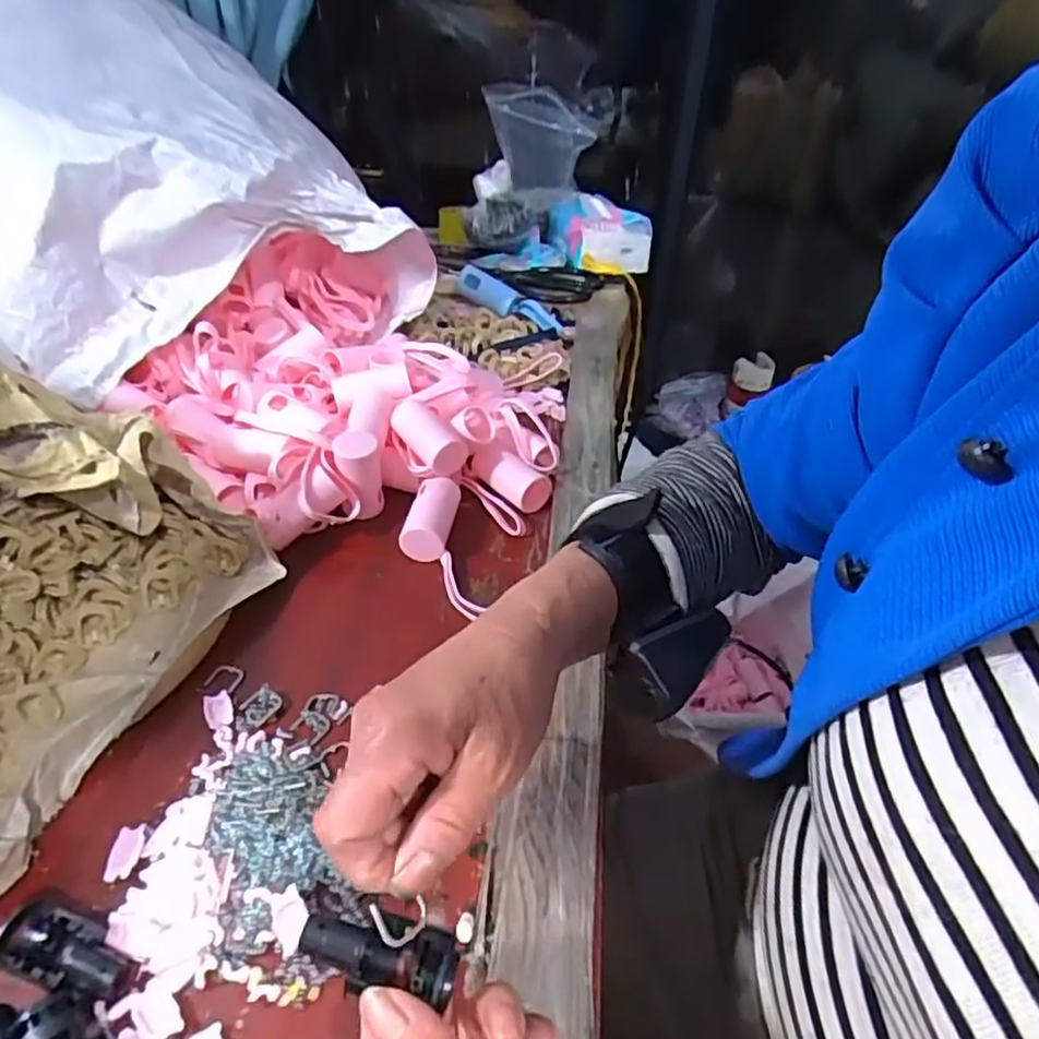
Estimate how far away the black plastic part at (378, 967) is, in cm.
23.5
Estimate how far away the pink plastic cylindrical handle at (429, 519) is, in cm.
50.1
